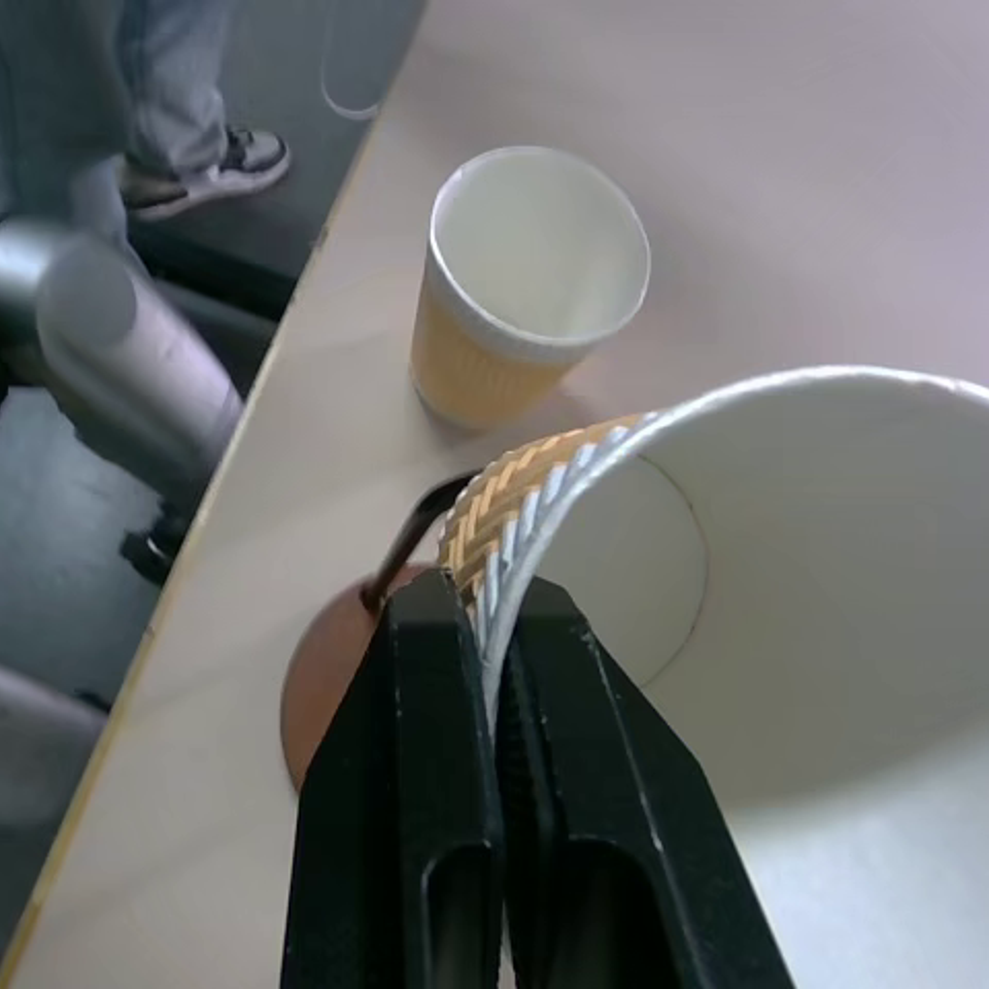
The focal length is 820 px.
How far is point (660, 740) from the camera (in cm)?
6.6
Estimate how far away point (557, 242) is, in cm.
30.2
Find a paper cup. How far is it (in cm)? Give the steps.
Pixel: (536, 273)
Edges: (514, 415), (554, 150)
Apparent size = √((554 - 514)² + (415 - 150)²) = 268 px
True size ≈ 9.4 cm
Distance = focal length × true size / apparent size = 820 × 9.4 / 268 = 28.8 cm
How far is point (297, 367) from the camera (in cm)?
33.0
